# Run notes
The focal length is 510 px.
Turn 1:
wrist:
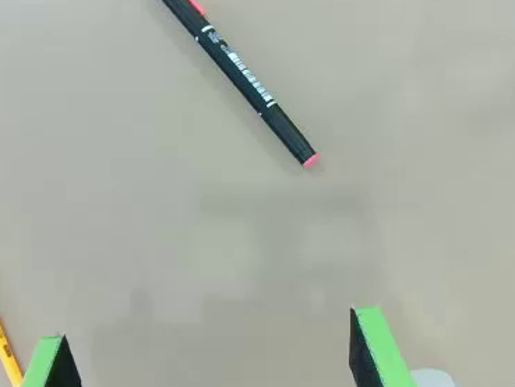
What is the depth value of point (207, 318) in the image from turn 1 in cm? 24.8 centimetres
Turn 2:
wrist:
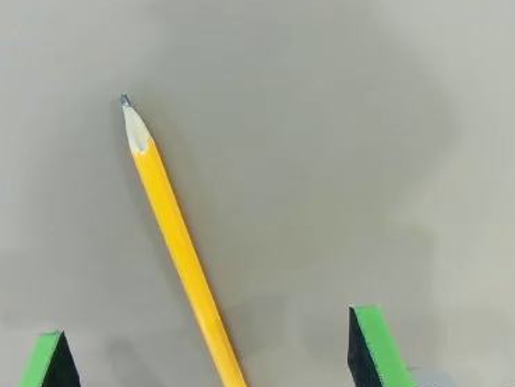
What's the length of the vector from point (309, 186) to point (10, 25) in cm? 10.5 centimetres
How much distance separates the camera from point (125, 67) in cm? 14.1 centimetres
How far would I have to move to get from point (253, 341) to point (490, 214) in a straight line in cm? 9.4 centimetres
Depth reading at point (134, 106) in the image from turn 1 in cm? 26.1 centimetres
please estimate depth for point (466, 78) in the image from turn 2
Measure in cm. 14.4 centimetres
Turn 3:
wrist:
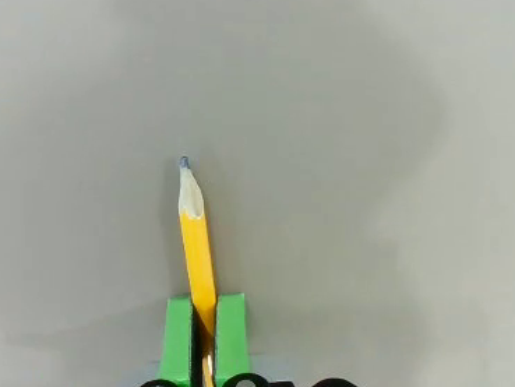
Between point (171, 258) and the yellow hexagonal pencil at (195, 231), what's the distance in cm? 1.6 centimetres
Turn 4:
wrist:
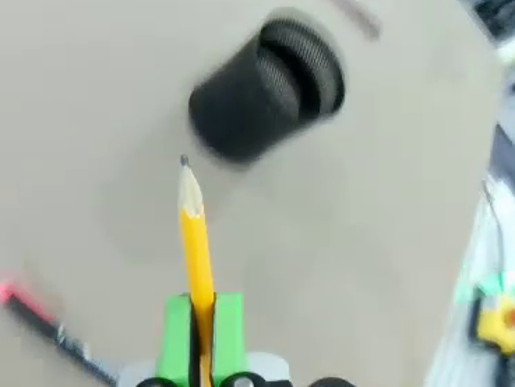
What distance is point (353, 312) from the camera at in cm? 45.5 centimetres
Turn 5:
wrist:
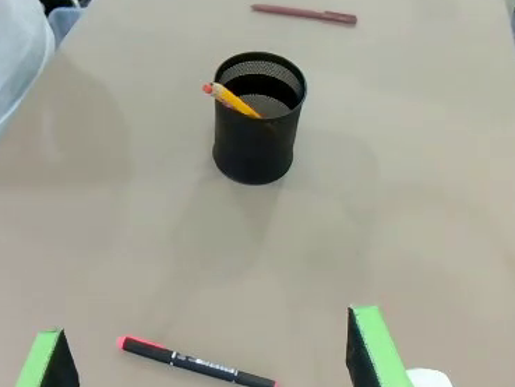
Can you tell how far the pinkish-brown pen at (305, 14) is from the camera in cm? 64.6 centimetres
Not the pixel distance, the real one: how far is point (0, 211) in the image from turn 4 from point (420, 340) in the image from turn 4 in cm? 41.5 centimetres
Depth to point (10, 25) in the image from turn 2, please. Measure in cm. 13.5 centimetres
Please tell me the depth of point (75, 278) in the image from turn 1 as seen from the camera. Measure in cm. 25.4 centimetres
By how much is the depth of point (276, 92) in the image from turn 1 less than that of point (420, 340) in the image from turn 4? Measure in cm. 24.0 centimetres
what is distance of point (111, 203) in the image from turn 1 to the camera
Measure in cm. 25.7 centimetres
